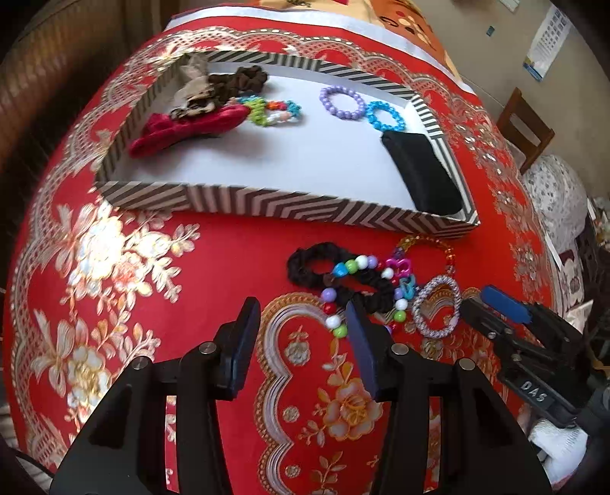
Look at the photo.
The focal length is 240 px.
Input: I want to know how far the point at (119, 365) is from the camera.
Output: Approximately 0.112m
Input: Which is more close to camera, the point at (221, 389) or the point at (166, 210)?
Output: The point at (221, 389)
Input: the point at (261, 127) vs the point at (427, 110), which is further away
Output: The point at (427, 110)
Input: What's the length of the vector from the point at (427, 110) to the point at (310, 219)?
Output: Approximately 0.239m
Input: is the point at (214, 175) closer than 0.43m to the camera
(yes/no)
Output: Yes
